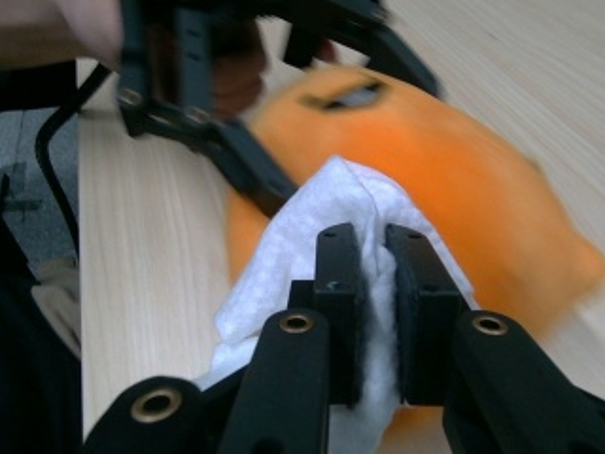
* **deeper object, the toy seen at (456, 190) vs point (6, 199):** point (6, 199)
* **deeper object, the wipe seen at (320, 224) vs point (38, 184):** point (38, 184)
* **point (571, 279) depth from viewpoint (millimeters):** 121
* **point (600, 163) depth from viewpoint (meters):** 0.241
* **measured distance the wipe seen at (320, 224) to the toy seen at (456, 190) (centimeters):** 4.0
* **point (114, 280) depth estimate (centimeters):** 22.1
